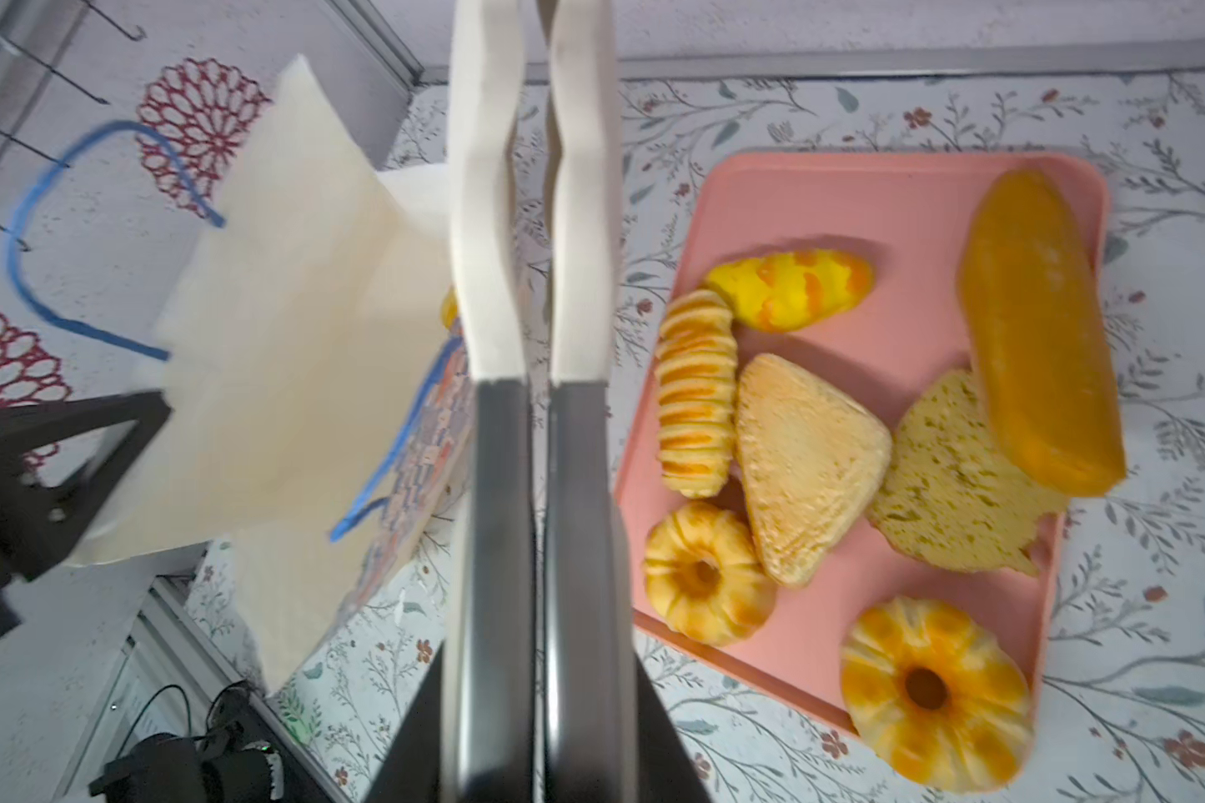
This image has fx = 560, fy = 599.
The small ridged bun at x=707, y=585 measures 8 centimetres across.
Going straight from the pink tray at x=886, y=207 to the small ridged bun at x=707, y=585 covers 30 centimetres.
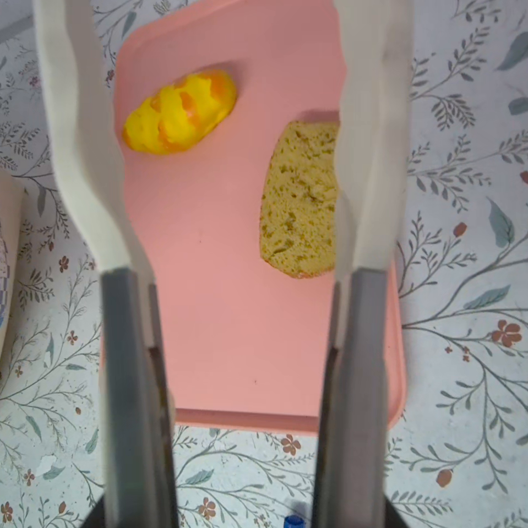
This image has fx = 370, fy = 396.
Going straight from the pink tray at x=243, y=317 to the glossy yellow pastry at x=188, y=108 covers 18 centimetres.
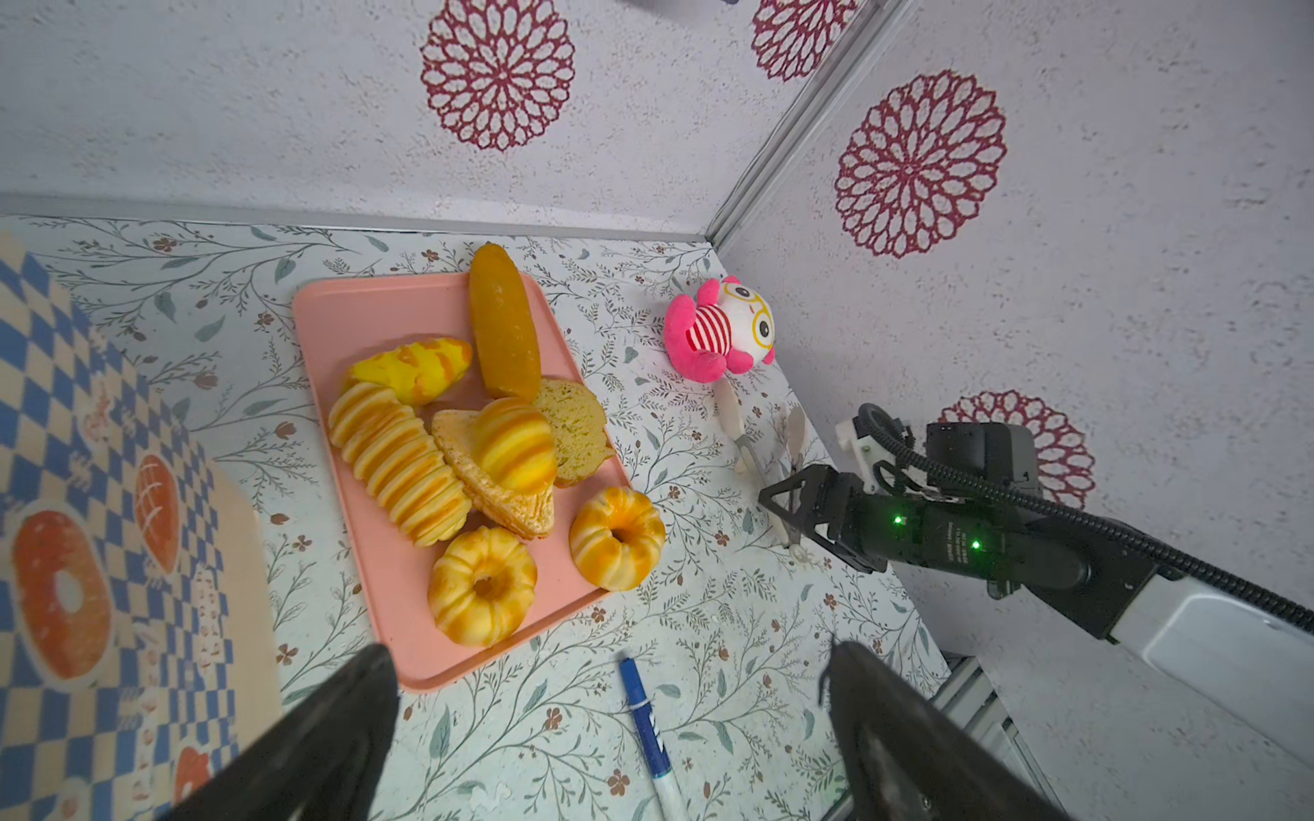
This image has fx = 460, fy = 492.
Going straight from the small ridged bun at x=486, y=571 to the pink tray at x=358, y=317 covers 28 centimetres.
